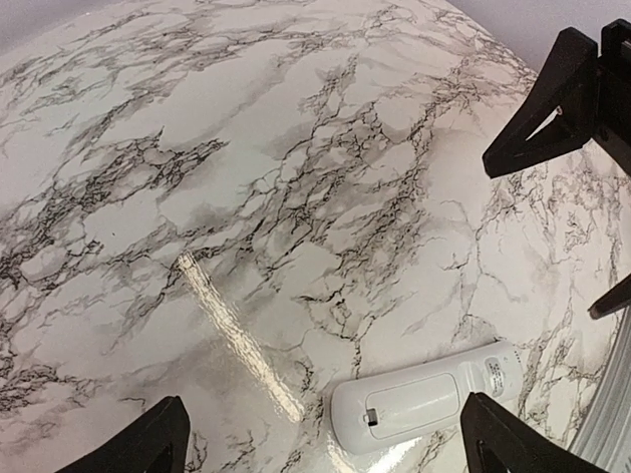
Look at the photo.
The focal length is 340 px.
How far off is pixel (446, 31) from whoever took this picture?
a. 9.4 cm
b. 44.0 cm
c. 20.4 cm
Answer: b. 44.0 cm
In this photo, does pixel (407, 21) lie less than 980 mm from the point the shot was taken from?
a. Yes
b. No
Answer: a. Yes
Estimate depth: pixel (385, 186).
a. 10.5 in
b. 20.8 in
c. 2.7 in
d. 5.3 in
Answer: a. 10.5 in
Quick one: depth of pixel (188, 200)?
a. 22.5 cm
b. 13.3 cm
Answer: a. 22.5 cm
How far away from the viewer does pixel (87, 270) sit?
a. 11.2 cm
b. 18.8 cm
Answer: b. 18.8 cm
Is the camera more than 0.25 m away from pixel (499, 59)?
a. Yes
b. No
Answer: a. Yes
